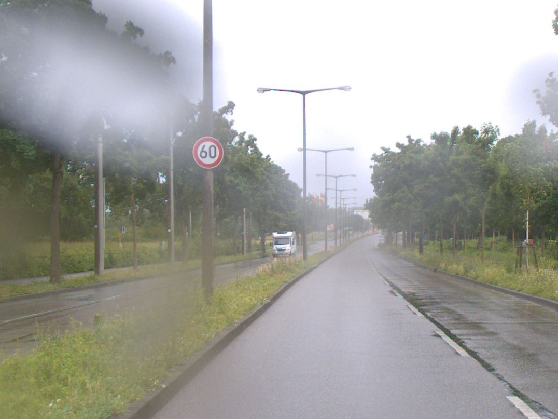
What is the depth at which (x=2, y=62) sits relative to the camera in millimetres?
30965

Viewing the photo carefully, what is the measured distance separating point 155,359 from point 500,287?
63.2ft

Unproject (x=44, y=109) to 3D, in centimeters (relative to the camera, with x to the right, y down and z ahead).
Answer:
(-787, -320, 2908)

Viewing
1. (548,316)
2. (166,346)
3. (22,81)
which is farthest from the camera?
(22,81)

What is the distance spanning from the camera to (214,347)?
417 inches

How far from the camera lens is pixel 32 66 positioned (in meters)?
29.4

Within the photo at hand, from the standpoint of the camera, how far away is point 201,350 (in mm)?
10240

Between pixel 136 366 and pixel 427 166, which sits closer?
pixel 136 366

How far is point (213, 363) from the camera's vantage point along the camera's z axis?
10398mm

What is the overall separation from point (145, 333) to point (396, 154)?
60603mm

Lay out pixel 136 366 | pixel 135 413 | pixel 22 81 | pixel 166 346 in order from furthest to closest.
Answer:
1. pixel 22 81
2. pixel 166 346
3. pixel 136 366
4. pixel 135 413

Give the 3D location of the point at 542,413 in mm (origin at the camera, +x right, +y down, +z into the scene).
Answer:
(2349, 1728, 7270)

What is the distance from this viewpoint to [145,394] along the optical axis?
7018 millimetres

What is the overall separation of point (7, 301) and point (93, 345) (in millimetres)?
16294

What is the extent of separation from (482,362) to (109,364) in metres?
4.82

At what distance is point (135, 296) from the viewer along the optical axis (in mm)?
16353

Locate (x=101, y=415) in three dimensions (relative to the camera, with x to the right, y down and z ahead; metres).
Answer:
(-1.29, 1.43, 6.17)

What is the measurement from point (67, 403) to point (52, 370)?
1.06 m

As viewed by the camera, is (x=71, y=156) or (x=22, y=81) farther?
(x=71, y=156)

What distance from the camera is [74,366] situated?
853 cm

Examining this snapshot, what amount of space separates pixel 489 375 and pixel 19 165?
2345 centimetres

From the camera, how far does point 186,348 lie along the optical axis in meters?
9.69

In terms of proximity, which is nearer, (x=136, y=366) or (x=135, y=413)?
(x=135, y=413)
